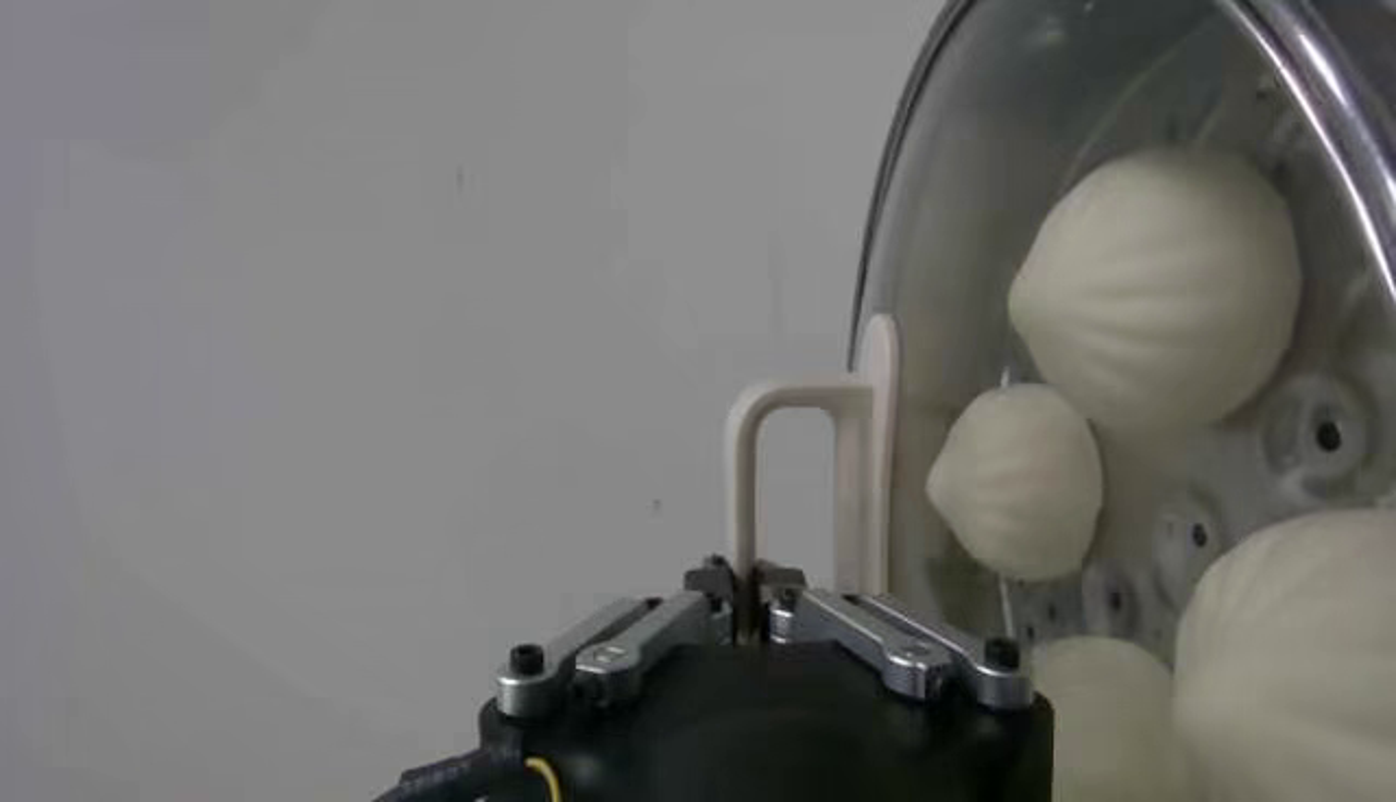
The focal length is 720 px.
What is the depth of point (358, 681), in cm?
54.1
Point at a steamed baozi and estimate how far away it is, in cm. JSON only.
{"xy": [1157, 284], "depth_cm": 16.8}
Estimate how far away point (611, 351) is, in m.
0.502
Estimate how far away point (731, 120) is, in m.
0.477
